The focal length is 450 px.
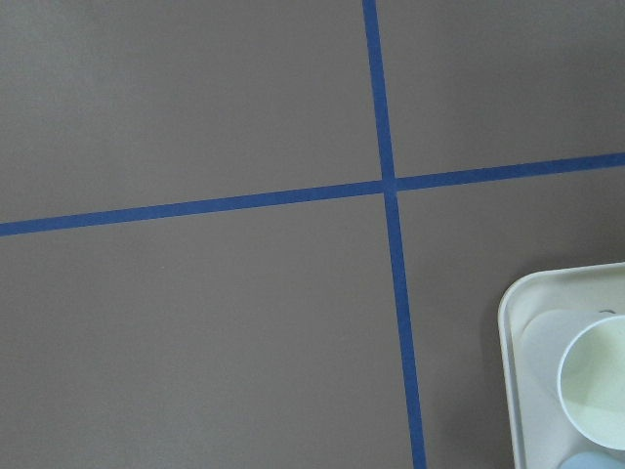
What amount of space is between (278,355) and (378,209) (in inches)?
5.32

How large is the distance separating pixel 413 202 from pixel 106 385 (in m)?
0.28

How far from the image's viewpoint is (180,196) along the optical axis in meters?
0.35

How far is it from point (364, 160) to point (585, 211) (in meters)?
0.17

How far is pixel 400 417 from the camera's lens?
34.4 cm

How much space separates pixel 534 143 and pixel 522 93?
0.04 meters

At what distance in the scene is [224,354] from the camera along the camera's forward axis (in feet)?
1.15

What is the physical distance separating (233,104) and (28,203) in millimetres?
181

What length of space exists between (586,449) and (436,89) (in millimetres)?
292

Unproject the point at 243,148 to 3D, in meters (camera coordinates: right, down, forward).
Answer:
(-0.053, -0.069, 0.349)

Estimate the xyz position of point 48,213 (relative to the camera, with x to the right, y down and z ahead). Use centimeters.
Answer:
(-20.9, -1.9, 35.7)

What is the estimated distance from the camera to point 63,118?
14.02 inches

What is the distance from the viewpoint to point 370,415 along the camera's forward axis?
0.34 metres

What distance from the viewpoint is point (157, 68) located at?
0.35 meters

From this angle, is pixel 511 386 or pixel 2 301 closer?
pixel 511 386

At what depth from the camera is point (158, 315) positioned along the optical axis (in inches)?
13.92

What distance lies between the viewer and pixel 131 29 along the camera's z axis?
13.89 inches

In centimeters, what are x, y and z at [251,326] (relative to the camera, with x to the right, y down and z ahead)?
(-4.7, 6.9, 35.0)

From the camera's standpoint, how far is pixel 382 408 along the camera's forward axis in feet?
1.13
